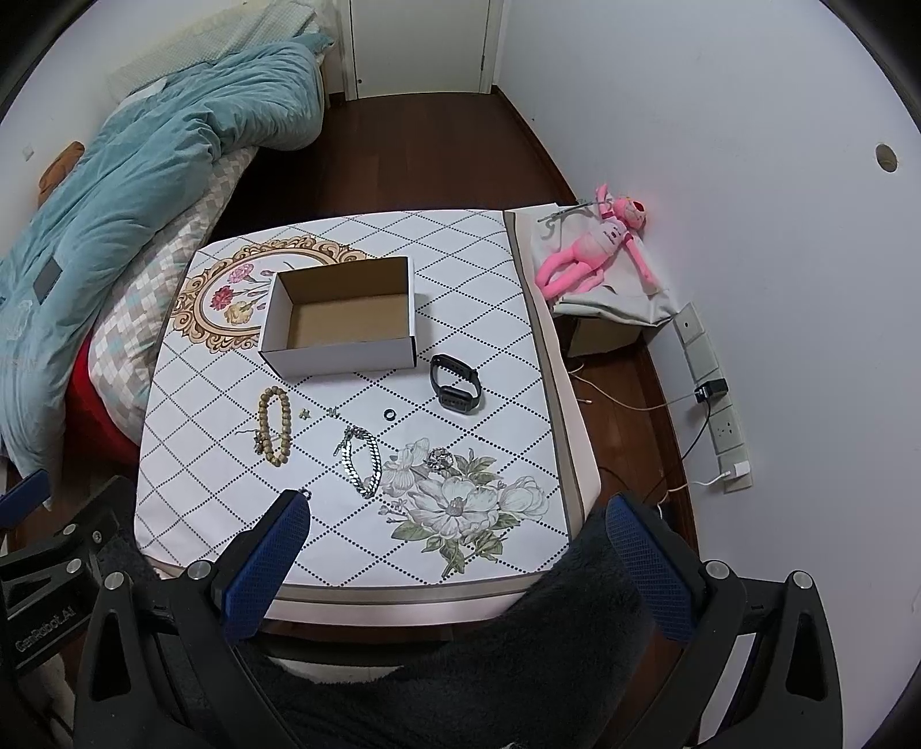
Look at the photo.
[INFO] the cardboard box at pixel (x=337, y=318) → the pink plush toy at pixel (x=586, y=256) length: 26 inches.
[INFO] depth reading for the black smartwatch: 15 inches.
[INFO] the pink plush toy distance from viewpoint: 32 inches.
